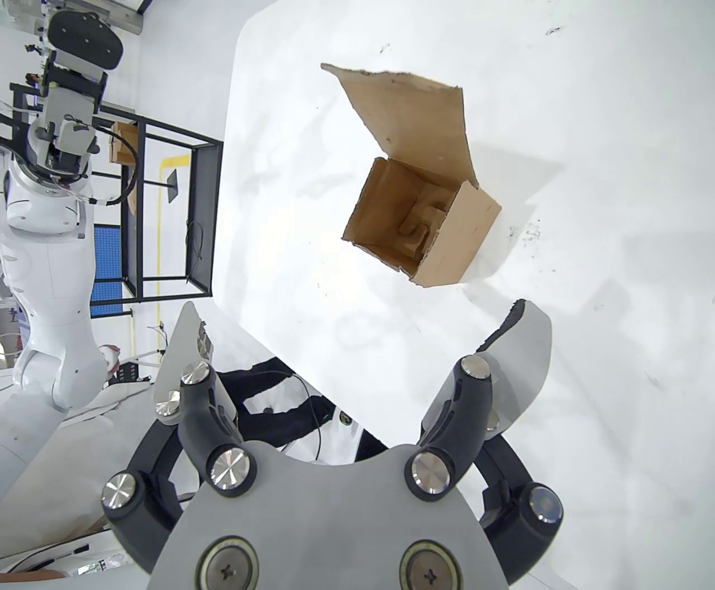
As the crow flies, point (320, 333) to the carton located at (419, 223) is 21.7 centimetres.
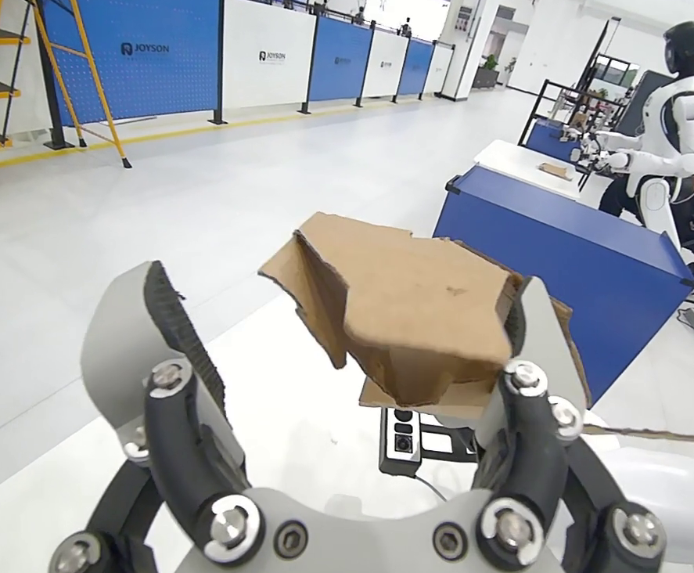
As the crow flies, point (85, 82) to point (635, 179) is 349.2 centimetres.
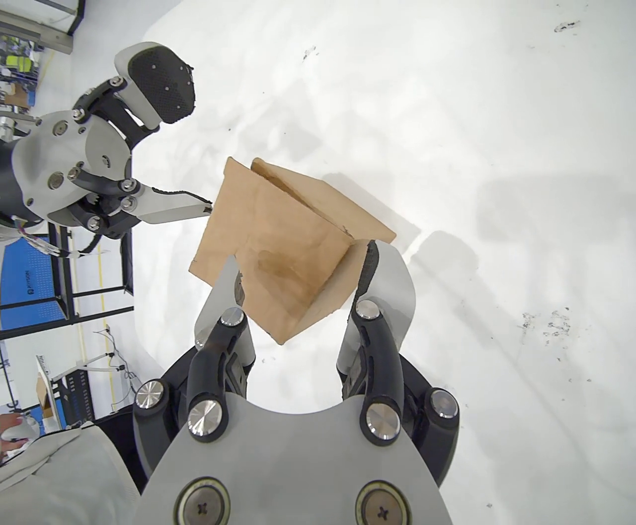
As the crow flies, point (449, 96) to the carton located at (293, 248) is 14.2 centimetres.
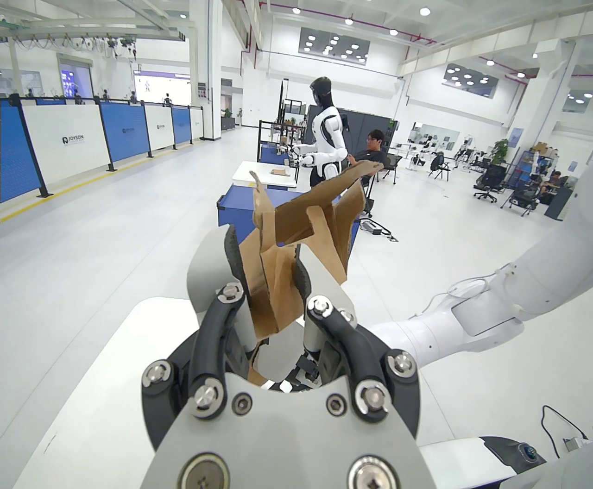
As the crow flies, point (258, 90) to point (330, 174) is 591.1 centimetres.
